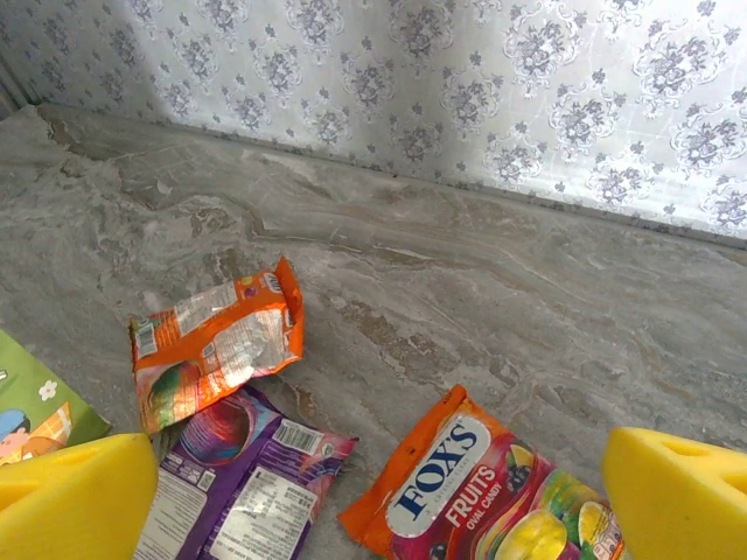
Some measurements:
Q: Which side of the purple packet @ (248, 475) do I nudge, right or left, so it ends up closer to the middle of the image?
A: left
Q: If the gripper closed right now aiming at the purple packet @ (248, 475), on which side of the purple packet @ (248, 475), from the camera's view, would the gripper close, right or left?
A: right
